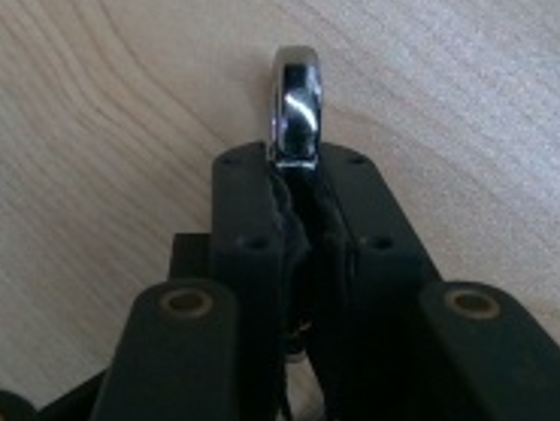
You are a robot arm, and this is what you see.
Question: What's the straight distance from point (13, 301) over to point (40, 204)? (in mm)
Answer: 18 mm.

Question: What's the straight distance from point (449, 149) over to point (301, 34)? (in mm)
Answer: 32 mm.

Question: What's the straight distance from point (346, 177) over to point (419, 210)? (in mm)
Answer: 32 mm.

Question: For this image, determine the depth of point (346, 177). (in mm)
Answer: 88 mm.

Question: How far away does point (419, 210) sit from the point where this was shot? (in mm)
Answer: 116 mm.

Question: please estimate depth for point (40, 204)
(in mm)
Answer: 112 mm.

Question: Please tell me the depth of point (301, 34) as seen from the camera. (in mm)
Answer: 111 mm.

